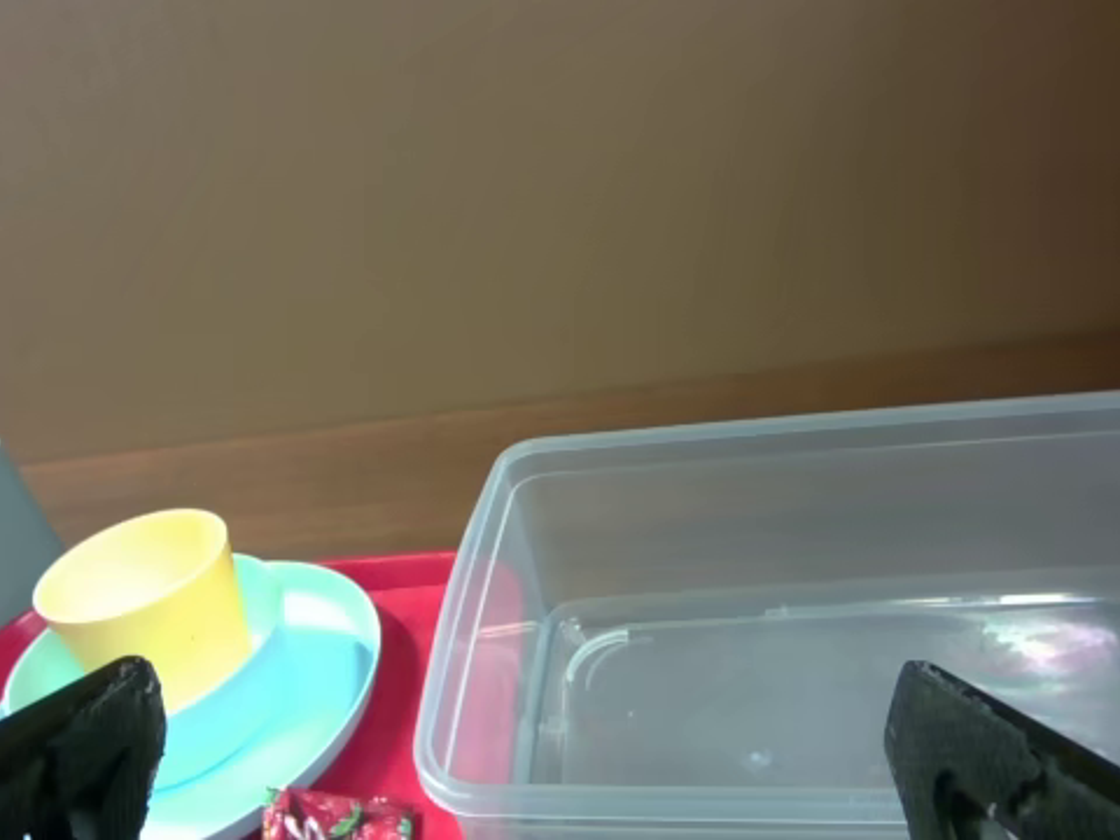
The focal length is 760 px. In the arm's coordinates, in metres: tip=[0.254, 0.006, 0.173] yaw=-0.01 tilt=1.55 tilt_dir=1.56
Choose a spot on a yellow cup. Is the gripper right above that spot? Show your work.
Yellow cup: pixel (136, 596)
Spot straight below the gripper: below the picture
Gap right in the picture: about -0.179 m
Gap up in the picture: about 0.179 m
Picture right, in the arm's axes = (cos(yaw), sin(yaw)) = (cos(-0.01), sin(-0.01)) = (1.000, -0.010)
Picture up, in the arm's axes = (-sin(yaw), cos(yaw)) = (0.010, 1.000)
Move = gap right * picture right + gap up * picture up = -0.179 * (1.000, -0.010) + 0.179 * (0.010, 1.000) = (-0.177, 0.181) m
New position = tip + move = (0.254, 0.006) + (-0.177, 0.181) = (0.077, 0.187) m
Distance to move = sqrt((-0.177)^2 + 0.181^2) = 0.253 m
Lined up (within 0.02 m)? 0.253 >= 0.02, so no
